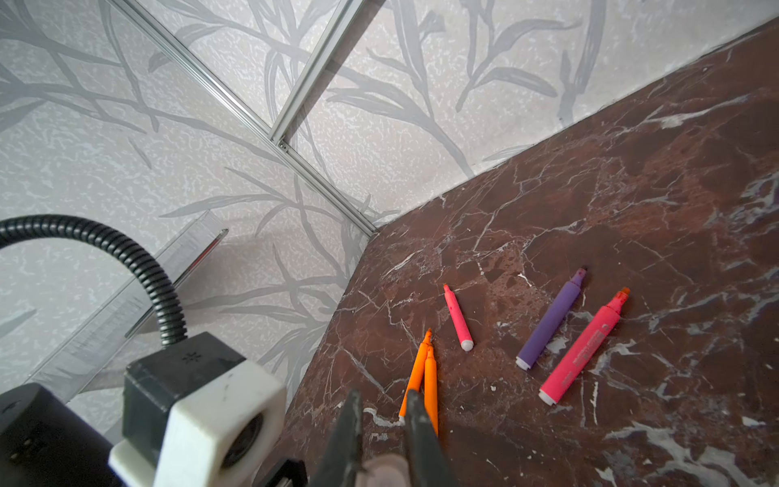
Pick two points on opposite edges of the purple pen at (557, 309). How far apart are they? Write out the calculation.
Actual size: about 12.1 cm
Edge pixels: (520, 367), (585, 268)
Size in pixels = sqrt((585 - 520)^2 + (367 - 268)^2) = 118 px
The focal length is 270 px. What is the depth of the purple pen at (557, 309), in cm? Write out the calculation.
Distance = focal length * actual size / size in pixels = 270 * 12.1 / 118 = 27.7 cm
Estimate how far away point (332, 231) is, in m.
0.862
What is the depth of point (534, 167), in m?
0.469
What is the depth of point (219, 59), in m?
0.682
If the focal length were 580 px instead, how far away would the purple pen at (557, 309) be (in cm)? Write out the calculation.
Distance = focal length * actual size / size in pixels = 580 * 12.1 / 118 = 59.5 cm
